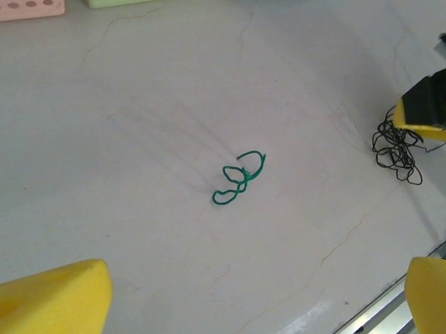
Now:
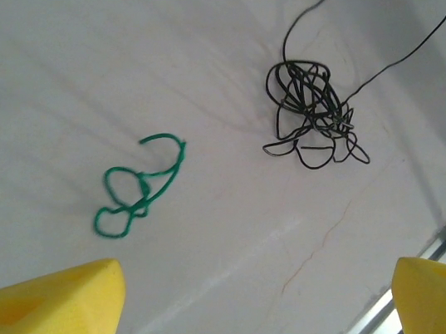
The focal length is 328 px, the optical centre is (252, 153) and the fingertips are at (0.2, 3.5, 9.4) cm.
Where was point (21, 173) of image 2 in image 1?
[178, 167]
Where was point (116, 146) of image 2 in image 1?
[225, 159]
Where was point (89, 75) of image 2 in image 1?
[213, 121]
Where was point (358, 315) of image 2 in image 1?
[378, 296]
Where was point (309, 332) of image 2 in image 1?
[341, 298]
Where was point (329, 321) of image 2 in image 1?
[356, 293]
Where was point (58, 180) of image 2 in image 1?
[196, 173]
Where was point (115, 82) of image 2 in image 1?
[226, 125]
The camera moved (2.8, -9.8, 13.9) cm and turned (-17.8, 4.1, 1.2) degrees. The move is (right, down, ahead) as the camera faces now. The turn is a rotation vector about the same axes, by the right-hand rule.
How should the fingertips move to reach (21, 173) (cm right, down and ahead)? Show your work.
Same point in image 1: (178, 167)
Lens distortion: small
Corrected for the turn = (178, 167) rotated by (17.8, -4.1, -1.2) degrees = (149, 64)
Shift in x = 149 − 21 = 128 px
Pixels from centre = 149 − 252 = -103 px
Depth = (focal length × move right − pixels from centre × move ahead) ÷ shift = (328 × 2.8 − (-103) × 13.9) ÷ 128 = (918.4 − (-1431.7)) ÷ 128 = 2350.1 ÷ 128 = 18.4 cm
Right of the camera ≈ -13.2 cm
Down from the camera ≈ 1.1 cm
Offset = (right, down, depth) − fingertips = (-13.2, 1.1, 18.4) − (0.2, 3.5, 9.4) = (-13.4, -2.4, 9.0) cm
Between the fingers? no
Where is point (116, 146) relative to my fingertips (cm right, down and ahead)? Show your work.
Same point in image 1: (225, 159)
Lens distortion: small
Corrected for the turn = (225, 159) rotated by (17.8, -4.1, -1.2) degrees = (198, 55)
Shift in y = 55 − 146 = -91 px
Pixels from centre = 55 − 153 = -98 px
Depth = (focal length × move down − pixels from centre × move ahead) ÷ shift = (328 × (-9.8) − (-98) × 13.9) ÷ (-91) = (-3214.4 − (-1362.2)) ÷ (-91) = -1852.2 ÷ (-91) = 20.4 cm
Right of the camera = (x − centre x) × depth ÷ focal length = (116 − 252) × 20.4 ÷ 328 = -8.5 cm
Down from the camera = (y − centre y) × depth ÷ focal length = (146 − 153) × 20.4 ÷ 328 = -0.4 cm
Offset = (right, down, depth) − fingertips = (-8.5, -0.4, 20.4) − (0.2, 3.5, 9.4) = (-8.7, -3.9, 11.0) cm
Between the fingers? no
